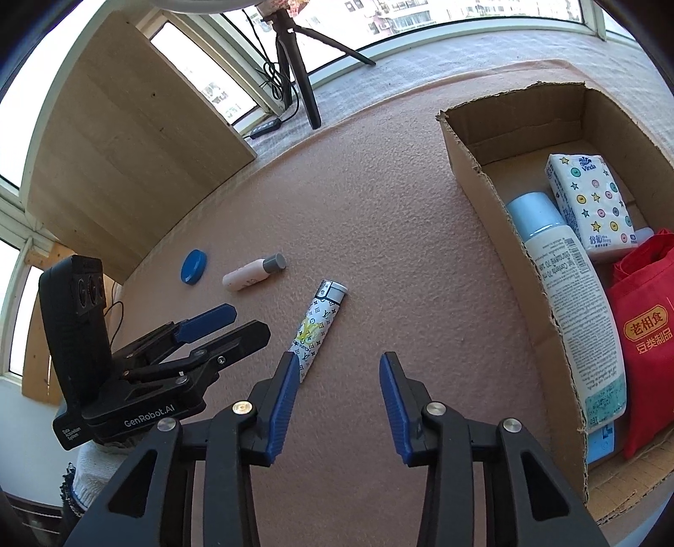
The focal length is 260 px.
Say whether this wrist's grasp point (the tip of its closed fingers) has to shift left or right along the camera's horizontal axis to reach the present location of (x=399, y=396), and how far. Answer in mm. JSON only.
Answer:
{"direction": "right", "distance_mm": 21}

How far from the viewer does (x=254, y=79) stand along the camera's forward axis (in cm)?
30.8

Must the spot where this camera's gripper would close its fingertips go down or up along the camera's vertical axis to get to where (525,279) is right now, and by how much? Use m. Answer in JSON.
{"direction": "up", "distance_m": 0.043}

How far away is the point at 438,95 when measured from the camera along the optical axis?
22.9cm

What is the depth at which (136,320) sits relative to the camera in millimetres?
410

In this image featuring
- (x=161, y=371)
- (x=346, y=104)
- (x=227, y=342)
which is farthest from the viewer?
(x=346, y=104)

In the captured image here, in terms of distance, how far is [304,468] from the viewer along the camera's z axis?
0.169m

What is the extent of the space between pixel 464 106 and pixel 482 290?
13.0 cm

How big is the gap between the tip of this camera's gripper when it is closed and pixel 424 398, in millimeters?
53

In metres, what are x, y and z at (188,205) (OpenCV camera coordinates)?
(-0.280, -0.162, 0.406)

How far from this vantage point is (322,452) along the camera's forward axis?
0.549ft

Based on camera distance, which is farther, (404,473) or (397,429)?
(404,473)

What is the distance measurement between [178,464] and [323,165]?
29.1cm

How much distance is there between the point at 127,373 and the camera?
0.118 meters

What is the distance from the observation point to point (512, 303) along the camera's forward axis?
0.142 m

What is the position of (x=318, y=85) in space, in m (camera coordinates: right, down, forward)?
(-0.037, -0.381, 0.367)

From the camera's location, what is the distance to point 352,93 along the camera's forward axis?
0.313 metres

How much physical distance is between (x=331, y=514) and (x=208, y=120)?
1.599ft

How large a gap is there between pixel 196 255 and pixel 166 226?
0.686 ft

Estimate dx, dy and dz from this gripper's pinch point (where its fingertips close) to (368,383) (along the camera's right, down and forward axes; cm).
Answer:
(1.9, 2.6, 4.2)

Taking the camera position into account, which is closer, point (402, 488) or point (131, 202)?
point (402, 488)

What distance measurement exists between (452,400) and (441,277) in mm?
83

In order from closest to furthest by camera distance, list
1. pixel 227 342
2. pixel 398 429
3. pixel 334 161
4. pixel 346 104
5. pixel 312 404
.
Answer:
pixel 398 429 → pixel 227 342 → pixel 312 404 → pixel 334 161 → pixel 346 104

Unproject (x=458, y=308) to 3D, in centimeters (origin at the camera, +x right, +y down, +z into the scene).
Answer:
(7.9, 1.1, 15.9)

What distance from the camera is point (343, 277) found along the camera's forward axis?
0.684 feet

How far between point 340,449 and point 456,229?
18.2cm

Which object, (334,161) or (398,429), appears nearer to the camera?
(398,429)
